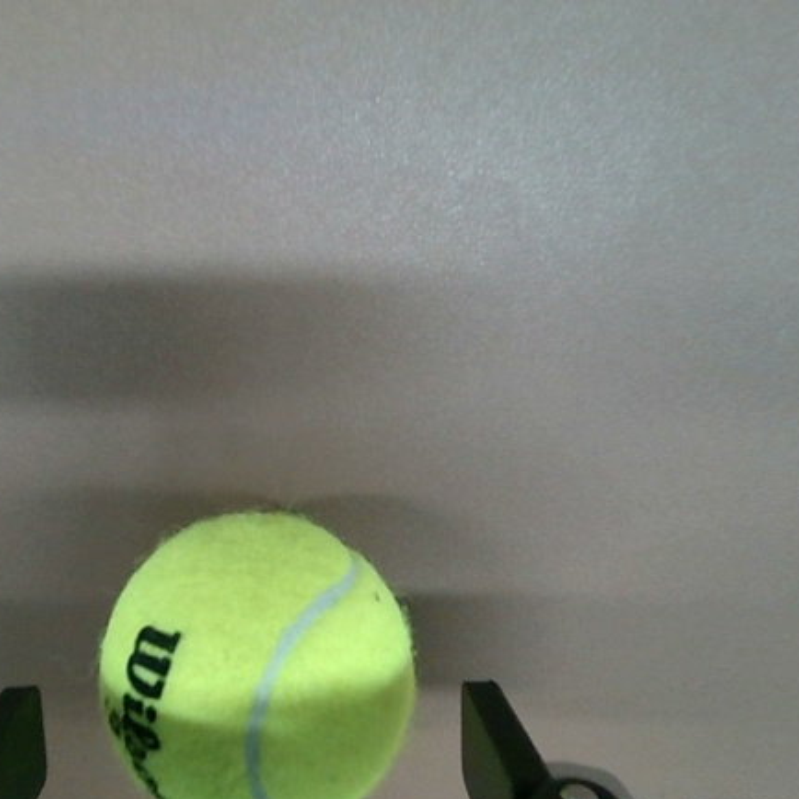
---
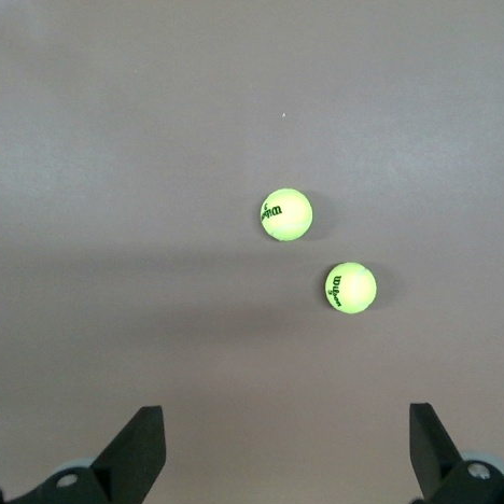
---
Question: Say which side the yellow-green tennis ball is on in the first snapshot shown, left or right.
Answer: Left

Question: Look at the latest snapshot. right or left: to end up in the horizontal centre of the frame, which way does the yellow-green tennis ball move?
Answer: Left

